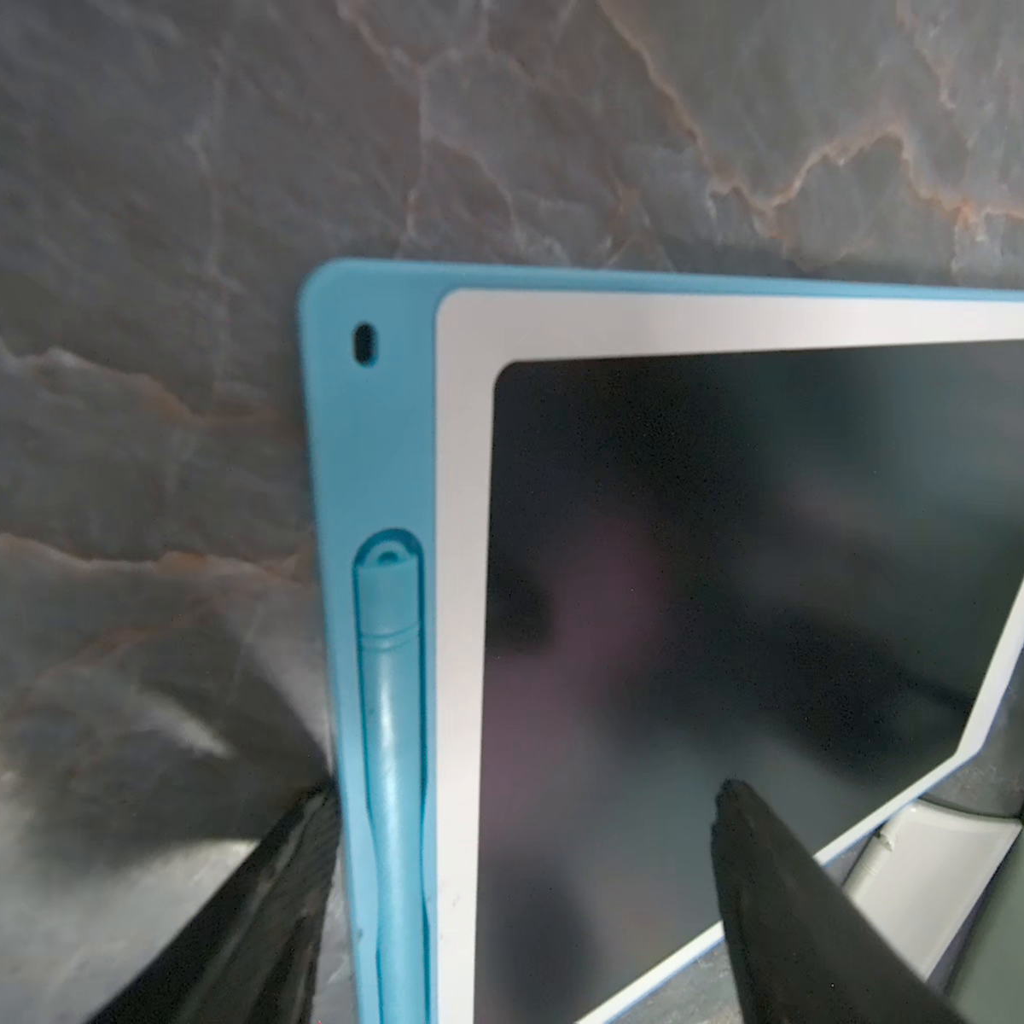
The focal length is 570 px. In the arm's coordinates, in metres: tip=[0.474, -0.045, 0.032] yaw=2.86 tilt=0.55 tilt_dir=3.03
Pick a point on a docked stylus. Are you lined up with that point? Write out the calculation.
Docked stylus: at (389, 710)
Spot straight below the gripper: (484, 777)
Gap right in the image ≈ -0.016 m
Gap up in the image ≈ 0.022 m
Image right, in the arm's axes = (cos(yaw), sin(yaw)) = (cos(2.86), sin(2.86)) = (-0.961, 0.278)
Image up, in the arm's axes = (-sin(yaw), cos(yaw)) = (-0.278, -0.961)
Move = gap right * image right + gap up * image up = -0.016 * (-0.961, 0.278) + 0.022 * (-0.278, -0.961) = (0.009, -0.026) m
Goal = tip + move = (0.474, -0.045) + (0.009, -0.026) = (0.483, -0.071) m
Distance to move = sqrt(0.009^2 + (-0.026)^2) = 0.028 m
Lined up (within 0.02 m)? 0.028 >= 0.02, so no
